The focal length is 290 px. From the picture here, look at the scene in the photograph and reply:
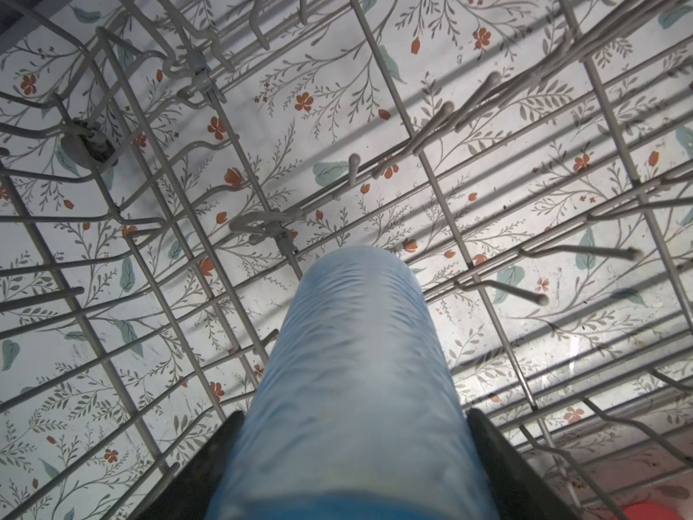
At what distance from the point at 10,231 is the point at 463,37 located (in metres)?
0.418

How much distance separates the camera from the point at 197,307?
0.259m

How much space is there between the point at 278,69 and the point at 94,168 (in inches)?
5.93

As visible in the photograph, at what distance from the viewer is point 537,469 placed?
2.65 inches

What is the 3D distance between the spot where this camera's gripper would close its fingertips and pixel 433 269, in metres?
0.157

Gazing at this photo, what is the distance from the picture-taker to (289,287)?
0.810ft

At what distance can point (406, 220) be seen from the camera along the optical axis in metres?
0.228

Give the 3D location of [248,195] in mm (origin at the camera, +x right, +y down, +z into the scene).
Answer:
(-81, -50, 243)

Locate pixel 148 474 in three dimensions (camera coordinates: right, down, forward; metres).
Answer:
(-0.186, 0.189, 0.280)

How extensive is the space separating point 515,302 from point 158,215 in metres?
0.303

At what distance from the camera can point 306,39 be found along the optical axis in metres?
0.225

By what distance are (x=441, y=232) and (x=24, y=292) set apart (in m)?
0.382

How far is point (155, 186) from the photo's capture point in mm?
253

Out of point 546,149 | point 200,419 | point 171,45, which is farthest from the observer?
point 200,419

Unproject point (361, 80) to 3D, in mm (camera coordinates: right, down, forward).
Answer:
(12, -128, 223)

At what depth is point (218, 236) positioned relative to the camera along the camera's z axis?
251 mm

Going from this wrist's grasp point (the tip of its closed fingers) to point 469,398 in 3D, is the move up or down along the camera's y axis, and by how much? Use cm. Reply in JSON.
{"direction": "down", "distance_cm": 5.5}

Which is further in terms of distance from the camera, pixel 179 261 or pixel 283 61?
pixel 179 261

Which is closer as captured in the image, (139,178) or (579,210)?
(579,210)

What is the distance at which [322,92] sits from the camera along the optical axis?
228 millimetres

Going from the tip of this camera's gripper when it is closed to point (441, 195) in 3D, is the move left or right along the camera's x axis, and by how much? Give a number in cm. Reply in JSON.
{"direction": "right", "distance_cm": 6.0}

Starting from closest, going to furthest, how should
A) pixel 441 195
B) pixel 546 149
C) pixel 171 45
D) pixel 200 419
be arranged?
pixel 441 195 < pixel 546 149 < pixel 171 45 < pixel 200 419

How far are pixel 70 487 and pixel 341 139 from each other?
0.406 m

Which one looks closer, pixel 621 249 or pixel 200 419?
pixel 621 249

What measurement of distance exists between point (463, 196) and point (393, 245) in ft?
0.207

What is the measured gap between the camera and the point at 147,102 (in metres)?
0.247

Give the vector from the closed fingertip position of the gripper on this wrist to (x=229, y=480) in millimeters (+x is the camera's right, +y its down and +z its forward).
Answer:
(-26, -8, -32)
